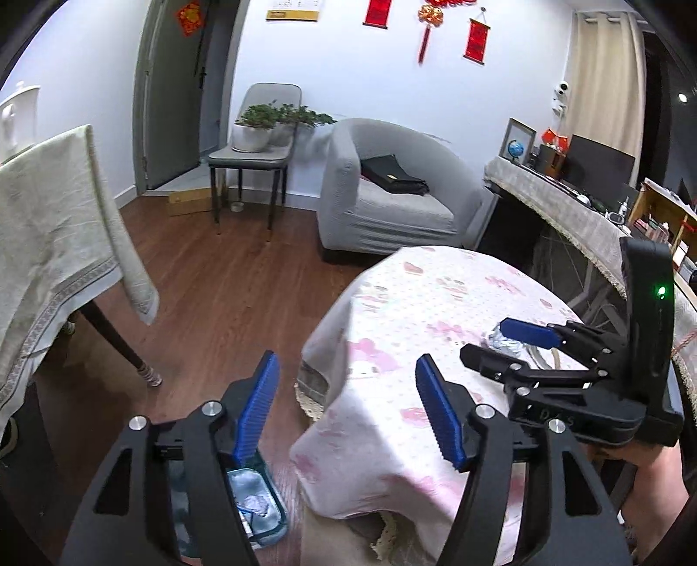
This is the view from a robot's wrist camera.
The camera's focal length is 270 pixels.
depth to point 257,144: 45.6 in
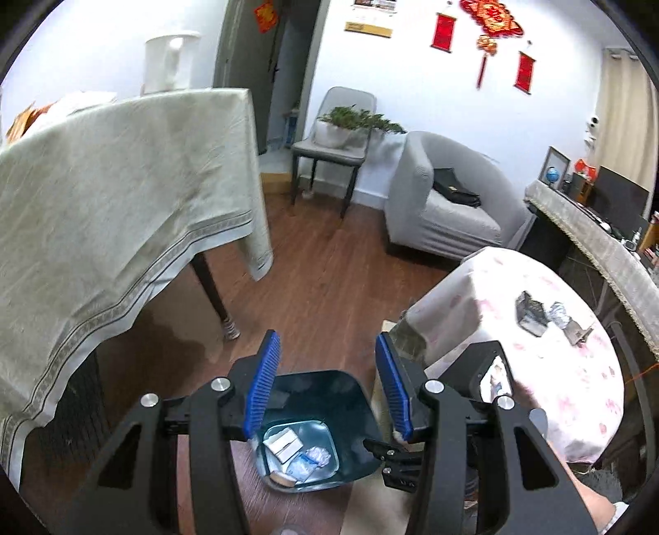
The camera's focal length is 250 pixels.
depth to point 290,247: 48.9 in
